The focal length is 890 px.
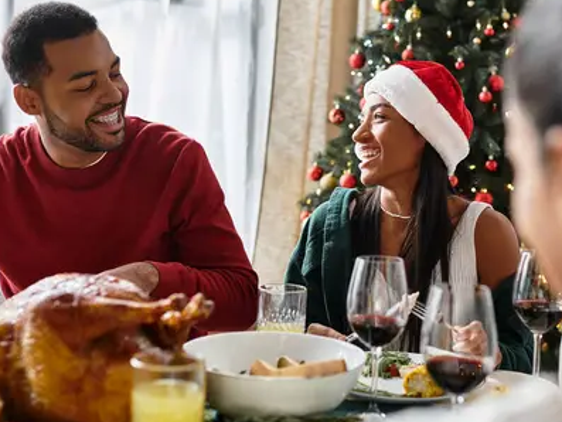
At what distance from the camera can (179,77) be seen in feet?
12.7

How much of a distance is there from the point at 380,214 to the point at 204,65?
1916 millimetres

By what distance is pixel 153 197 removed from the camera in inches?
82.2

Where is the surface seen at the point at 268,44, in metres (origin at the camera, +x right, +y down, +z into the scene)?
(-0.06, -0.78, 4.14)

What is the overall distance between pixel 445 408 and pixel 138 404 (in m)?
0.50

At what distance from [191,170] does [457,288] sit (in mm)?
1044

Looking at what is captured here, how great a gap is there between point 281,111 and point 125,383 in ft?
10.3

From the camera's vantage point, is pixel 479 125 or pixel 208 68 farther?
pixel 208 68

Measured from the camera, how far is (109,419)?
109cm

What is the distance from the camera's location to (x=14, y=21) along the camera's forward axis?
2.10 m

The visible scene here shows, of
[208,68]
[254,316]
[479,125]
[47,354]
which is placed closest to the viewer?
[47,354]

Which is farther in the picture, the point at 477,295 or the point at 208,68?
the point at 208,68

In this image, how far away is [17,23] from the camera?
6.86ft

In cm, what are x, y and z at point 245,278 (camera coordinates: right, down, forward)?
(-8, 15, 199)

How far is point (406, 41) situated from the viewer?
11.3 feet

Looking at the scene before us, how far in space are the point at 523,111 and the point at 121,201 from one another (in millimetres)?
1563

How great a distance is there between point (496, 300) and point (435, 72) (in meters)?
0.76

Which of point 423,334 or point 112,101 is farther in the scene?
point 112,101

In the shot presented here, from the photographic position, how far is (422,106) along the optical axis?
7.52 ft

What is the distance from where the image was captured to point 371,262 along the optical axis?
129cm

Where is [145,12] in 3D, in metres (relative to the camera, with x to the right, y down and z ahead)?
(-0.57, -0.83, 3.75)

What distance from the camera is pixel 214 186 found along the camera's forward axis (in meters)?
2.09

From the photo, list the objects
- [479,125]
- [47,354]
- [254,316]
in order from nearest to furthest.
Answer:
[47,354], [254,316], [479,125]
